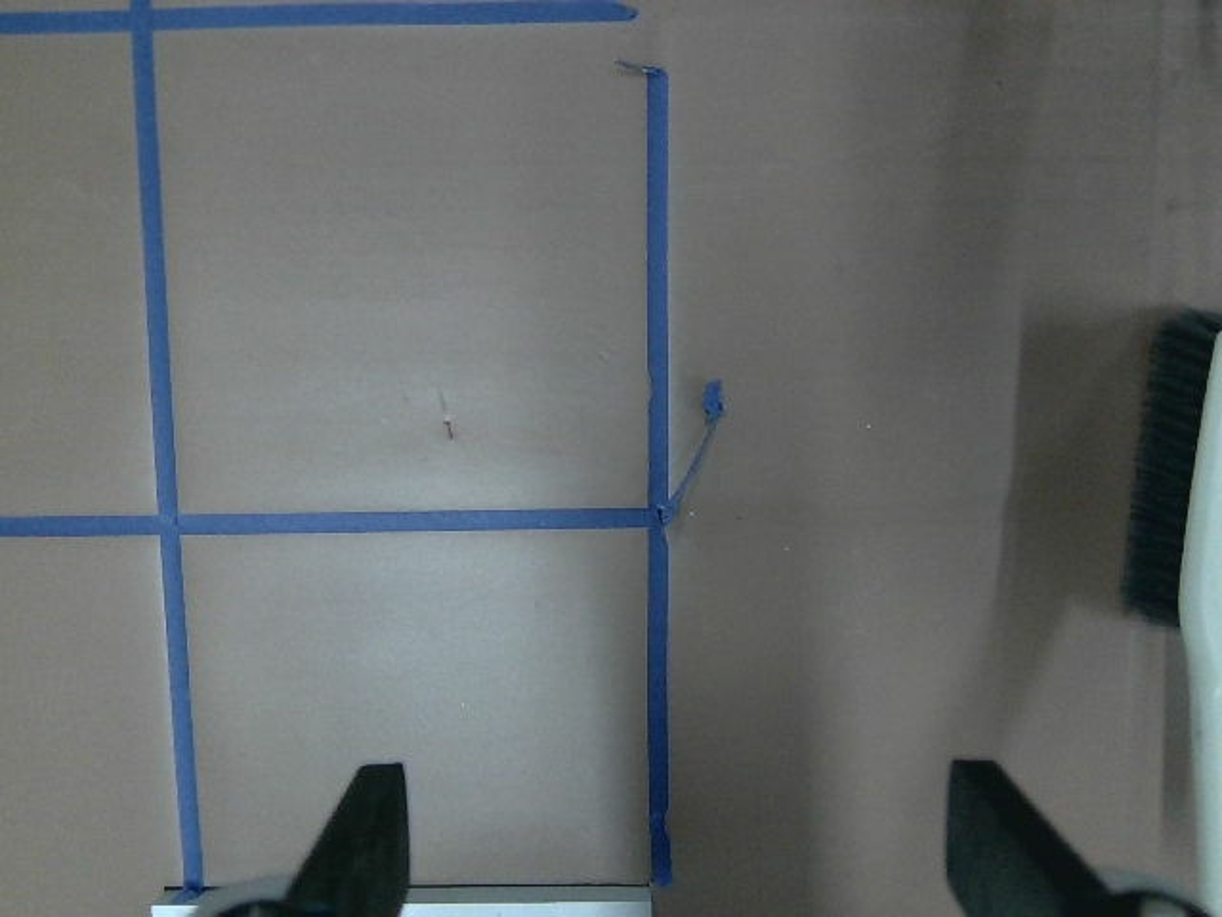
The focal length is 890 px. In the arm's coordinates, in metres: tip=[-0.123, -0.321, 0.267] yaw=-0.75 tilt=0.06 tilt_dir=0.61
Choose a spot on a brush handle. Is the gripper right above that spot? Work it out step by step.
Brush handle: pixel (1198, 621)
Going straight down, the gripper lands at: (639, 547)
Offset right in the image ≈ 0.242 m
Offset up in the image ≈ -0.030 m
Image right, in the arm's axes = (cos(yaw), sin(yaw)) = (cos(-0.75), sin(-0.75)) = (0.732, -0.682)
Image up, in the arm's axes = (-sin(yaw), cos(yaw)) = (0.682, 0.732)
Move = offset right · image right + offset up · image up = 0.242 · (0.732, -0.682) + (-0.030) · (0.682, 0.732) = (0.157, -0.187) m
Target = tip + move = (-0.123, -0.321) + (0.157, -0.187) = (0.034, -0.508) m
Length of the move = √(0.157² + (-0.187)²) = 0.244 m
Lined up (within 0.02 m)? 0.244 ≥ 0.02, so no
